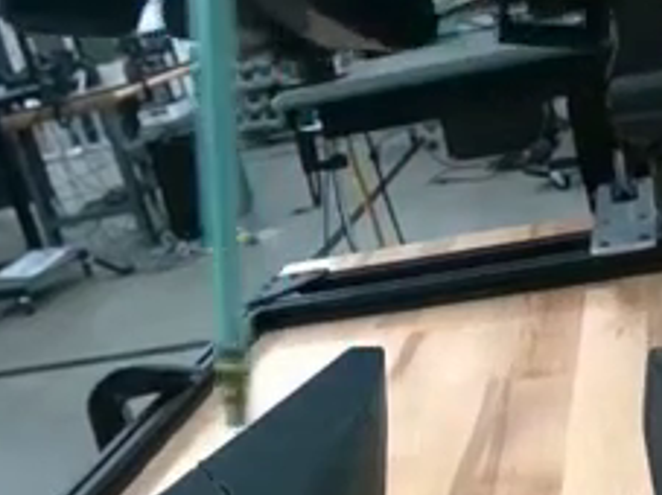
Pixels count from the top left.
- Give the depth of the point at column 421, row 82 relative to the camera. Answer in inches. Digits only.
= 40.3
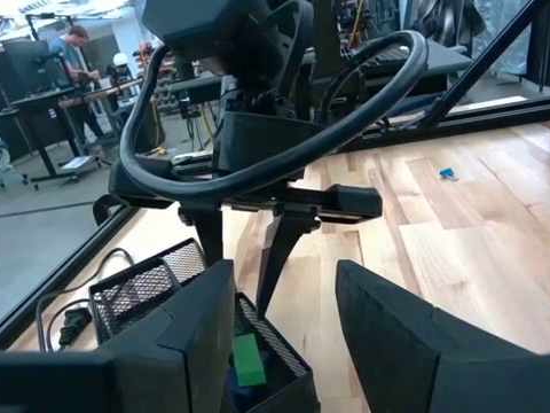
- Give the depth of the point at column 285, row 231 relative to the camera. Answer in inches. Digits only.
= 9.9
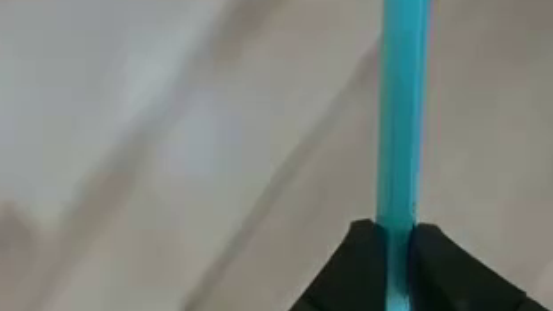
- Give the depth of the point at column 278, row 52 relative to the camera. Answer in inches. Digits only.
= 7.1
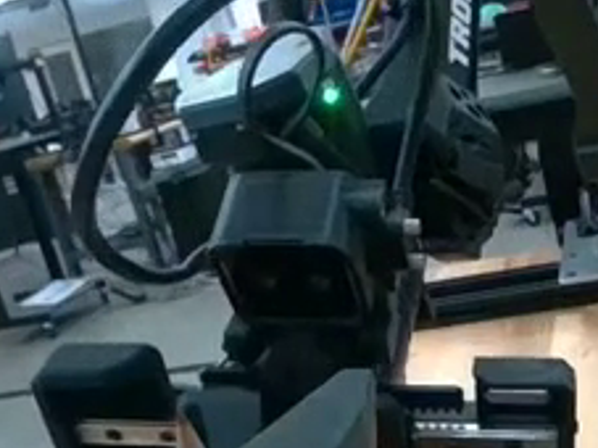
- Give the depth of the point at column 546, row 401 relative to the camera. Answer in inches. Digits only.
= 10.9
